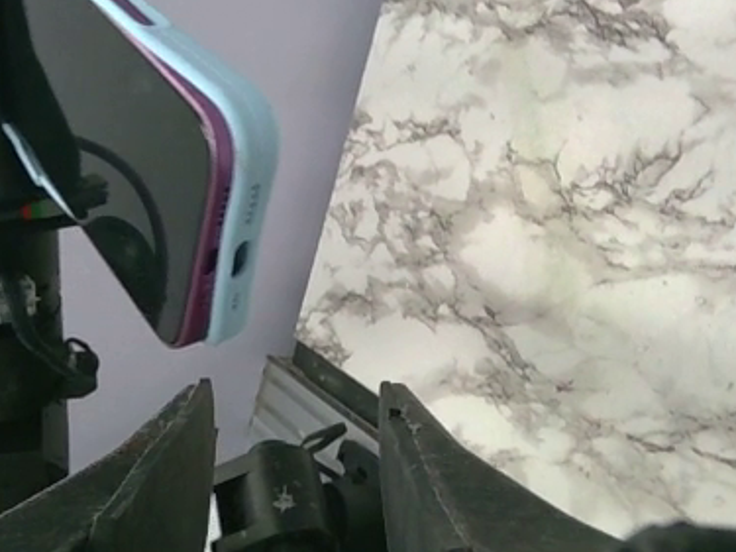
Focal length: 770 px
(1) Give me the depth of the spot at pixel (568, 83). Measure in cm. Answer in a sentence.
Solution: The spot at pixel (568, 83) lies at roughly 52.4cm from the camera.
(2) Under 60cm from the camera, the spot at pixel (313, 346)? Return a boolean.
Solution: false
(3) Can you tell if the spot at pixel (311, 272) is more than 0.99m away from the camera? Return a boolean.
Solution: false
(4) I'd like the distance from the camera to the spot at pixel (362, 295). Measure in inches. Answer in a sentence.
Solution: The range from the camera to the spot at pixel (362, 295) is 27.3in.
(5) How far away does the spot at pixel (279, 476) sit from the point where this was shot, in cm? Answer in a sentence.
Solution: The range from the camera to the spot at pixel (279, 476) is 50.5cm.
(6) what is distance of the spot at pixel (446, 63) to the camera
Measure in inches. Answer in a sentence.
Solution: The z-distance from the camera to the spot at pixel (446, 63) is 25.5in.
